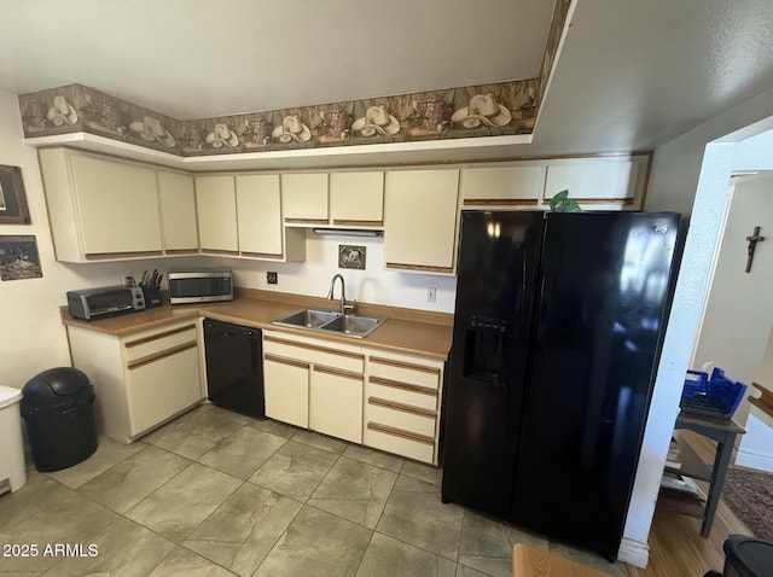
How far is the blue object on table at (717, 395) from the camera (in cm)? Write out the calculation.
Edges: (682, 392), (745, 392)
Physical span ≈ 36.4 cm
Span in the image = 745 - 682 = 63 px
Focal length ≈ 310 px
Distance = focal length × physical span / span in the image = 310 × 36.4 / 63 = 179.1 cm
